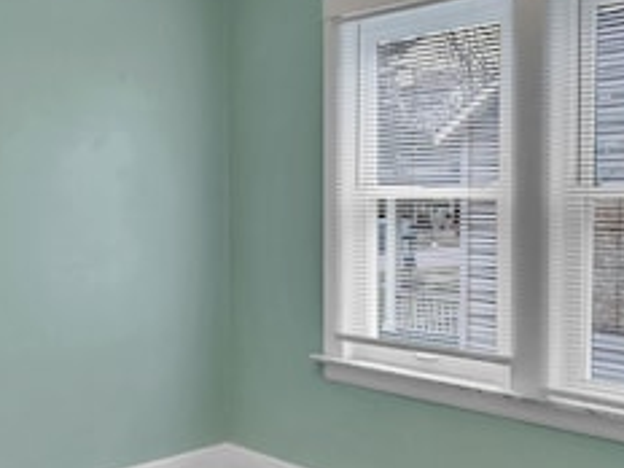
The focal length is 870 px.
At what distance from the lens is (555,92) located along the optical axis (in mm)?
3081

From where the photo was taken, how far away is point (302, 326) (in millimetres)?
3825

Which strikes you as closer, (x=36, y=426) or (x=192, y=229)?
(x=36, y=426)

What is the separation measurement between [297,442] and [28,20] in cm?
210

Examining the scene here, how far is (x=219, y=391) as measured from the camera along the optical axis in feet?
13.3

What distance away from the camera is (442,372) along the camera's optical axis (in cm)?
345

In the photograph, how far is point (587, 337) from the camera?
3.07 meters

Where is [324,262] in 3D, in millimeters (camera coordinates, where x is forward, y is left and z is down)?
(3727, -32, 122)

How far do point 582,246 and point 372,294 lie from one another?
2.90 feet

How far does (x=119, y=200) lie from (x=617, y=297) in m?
1.86

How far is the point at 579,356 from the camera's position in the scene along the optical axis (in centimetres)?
308

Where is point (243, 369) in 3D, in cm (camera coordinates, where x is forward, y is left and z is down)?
(406, 33, 64)

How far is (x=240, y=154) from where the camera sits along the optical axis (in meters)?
4.05

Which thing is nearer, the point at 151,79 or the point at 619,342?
the point at 619,342

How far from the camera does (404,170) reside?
3.54m

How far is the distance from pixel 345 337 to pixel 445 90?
3.41 feet

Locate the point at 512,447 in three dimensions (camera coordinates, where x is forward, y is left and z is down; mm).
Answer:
(3190, -663, 744)

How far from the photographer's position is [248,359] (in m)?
4.04

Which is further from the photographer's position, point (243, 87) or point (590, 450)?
point (243, 87)

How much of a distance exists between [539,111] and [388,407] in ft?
4.06

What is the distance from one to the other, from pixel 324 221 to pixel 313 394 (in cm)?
74
